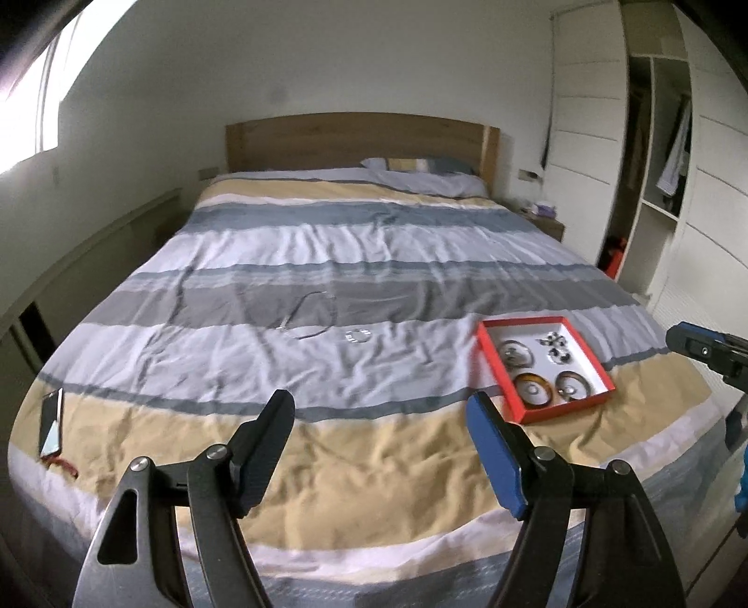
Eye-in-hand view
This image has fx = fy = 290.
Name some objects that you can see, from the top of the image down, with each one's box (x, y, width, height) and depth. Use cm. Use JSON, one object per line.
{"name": "striped pillow", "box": [361, 157, 114, 18], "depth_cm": 162.3}
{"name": "wooden nightstand", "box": [518, 210, 47, 32], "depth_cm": 169.9}
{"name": "red jewelry box", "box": [477, 316, 138, 108], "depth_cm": 41.4}
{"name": "brown bangle", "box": [555, 370, 37, 32], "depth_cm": 39.5}
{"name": "brown bangle", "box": [513, 372, 41, 36], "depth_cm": 41.3}

